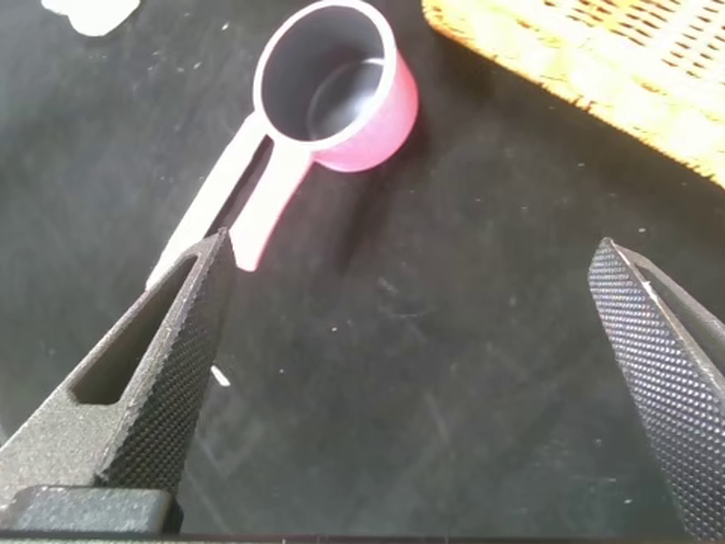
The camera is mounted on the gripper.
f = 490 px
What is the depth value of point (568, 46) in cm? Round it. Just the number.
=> 21
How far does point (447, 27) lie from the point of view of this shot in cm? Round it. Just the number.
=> 29
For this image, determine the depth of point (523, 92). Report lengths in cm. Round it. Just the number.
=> 28
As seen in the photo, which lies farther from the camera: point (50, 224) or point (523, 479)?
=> point (50, 224)
